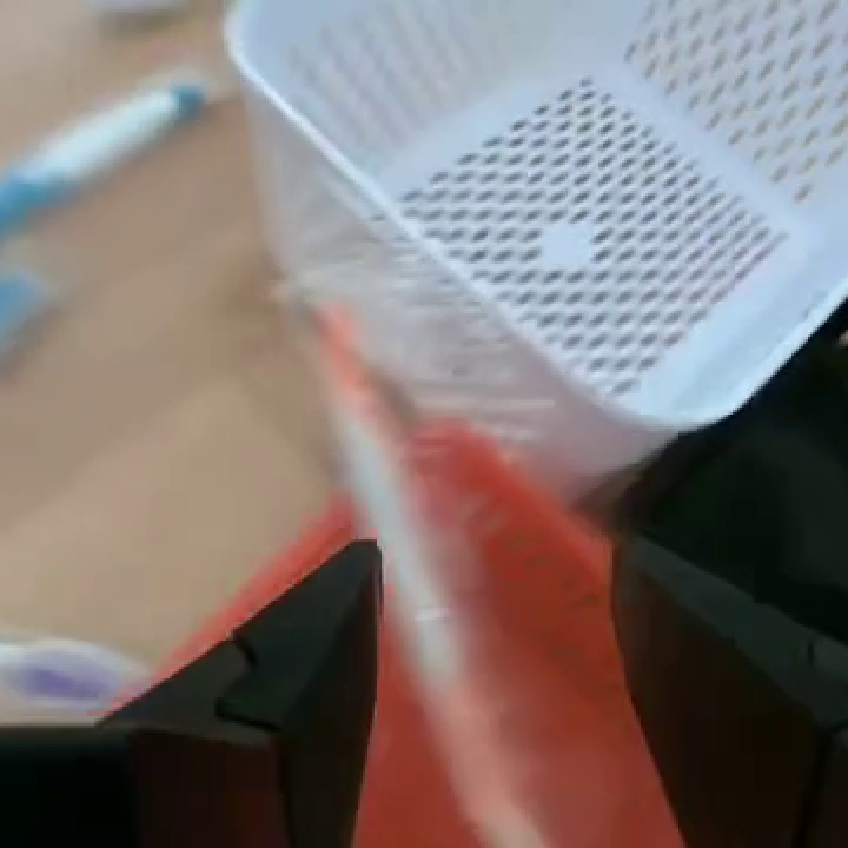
Prompt: How far is the white basket at pixel 594,189 displaced vertically from the end effector's aim, in the end effector frame? Reply in plain English.
Response: I'd say 1.7 inches up.

Prompt: What's the straight-line gap from fingertip to the orange basket at pixel 512,517? Reply in plain English.
Response: The fingertips are 2.6 inches from the orange basket at pixel 512,517.

Prompt: What distance along the pointing axis separates the jaws from the white basket at pixel 594,189? Reply in plain English.
Response: 7.8 inches forward.

Prompt: how much to nudge the hand left or right for the white basket at pixel 594,189
Reply in plain English.
Response: It comes to 2.1 inches to the right.

